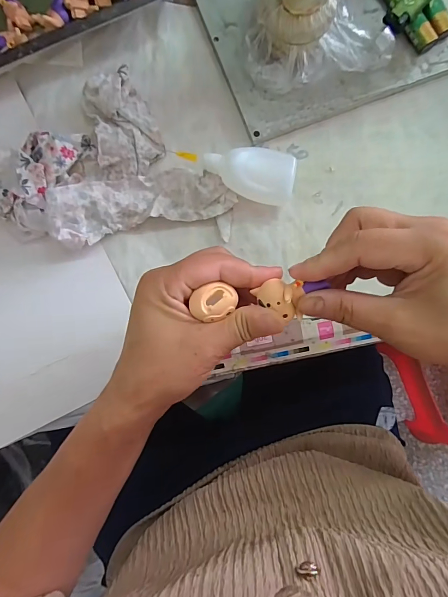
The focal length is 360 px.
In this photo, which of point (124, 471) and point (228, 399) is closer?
point (124, 471)

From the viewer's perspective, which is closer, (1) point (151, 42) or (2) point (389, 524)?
(2) point (389, 524)

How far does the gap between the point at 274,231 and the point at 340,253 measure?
139 millimetres

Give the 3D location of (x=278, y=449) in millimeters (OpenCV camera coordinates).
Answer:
(56, 154, 364)

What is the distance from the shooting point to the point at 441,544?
0.24 m

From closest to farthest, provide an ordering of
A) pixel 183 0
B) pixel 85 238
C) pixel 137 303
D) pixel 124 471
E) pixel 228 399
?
pixel 137 303
pixel 124 471
pixel 85 238
pixel 183 0
pixel 228 399

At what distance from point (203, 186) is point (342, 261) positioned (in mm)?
169

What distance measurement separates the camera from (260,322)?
0.717ft

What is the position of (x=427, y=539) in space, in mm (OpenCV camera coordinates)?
(146, 173, 248)

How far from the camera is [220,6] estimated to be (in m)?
0.34

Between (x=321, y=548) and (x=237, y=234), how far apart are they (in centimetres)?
25.0

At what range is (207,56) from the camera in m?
0.34

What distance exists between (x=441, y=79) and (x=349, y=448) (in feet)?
1.26

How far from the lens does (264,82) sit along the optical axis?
321 millimetres

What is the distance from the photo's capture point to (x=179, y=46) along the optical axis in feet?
1.11

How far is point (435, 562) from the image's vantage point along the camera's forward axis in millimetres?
209

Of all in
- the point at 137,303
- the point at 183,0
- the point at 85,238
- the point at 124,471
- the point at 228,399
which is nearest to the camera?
the point at 137,303

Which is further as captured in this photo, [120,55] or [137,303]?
[120,55]

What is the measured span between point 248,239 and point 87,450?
209mm

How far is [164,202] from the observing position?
12.75 inches

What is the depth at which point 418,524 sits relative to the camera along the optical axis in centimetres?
26.1

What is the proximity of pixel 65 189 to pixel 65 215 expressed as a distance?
2.0cm

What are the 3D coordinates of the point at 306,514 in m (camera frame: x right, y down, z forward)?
(0.071, 0.185, 0.303)
